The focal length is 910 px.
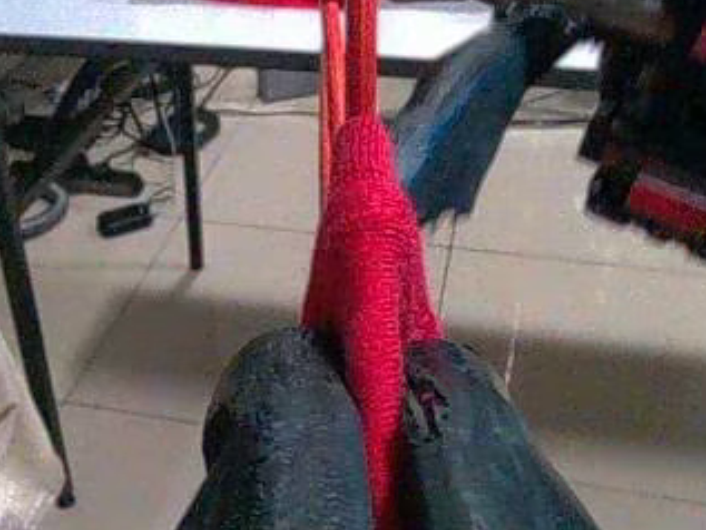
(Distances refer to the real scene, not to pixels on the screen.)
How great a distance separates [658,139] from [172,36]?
646 millimetres

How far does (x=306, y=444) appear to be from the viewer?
0.07 metres

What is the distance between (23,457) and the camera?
758mm

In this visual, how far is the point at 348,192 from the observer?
9.3 centimetres

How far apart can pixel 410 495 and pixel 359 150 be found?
0.04 meters

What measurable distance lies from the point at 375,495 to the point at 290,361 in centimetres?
1.6

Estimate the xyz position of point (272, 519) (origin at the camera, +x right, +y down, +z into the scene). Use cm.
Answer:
(-0.6, 1.8, 6.1)

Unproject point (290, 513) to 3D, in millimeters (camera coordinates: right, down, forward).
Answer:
(-4, 17, 61)

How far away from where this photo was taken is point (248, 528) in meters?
0.06

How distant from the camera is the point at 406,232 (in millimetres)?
90

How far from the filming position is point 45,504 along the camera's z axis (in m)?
0.79

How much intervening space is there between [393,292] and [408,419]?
0.01 metres

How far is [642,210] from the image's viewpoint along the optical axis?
0.640ft

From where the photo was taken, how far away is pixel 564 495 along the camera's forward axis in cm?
6.8
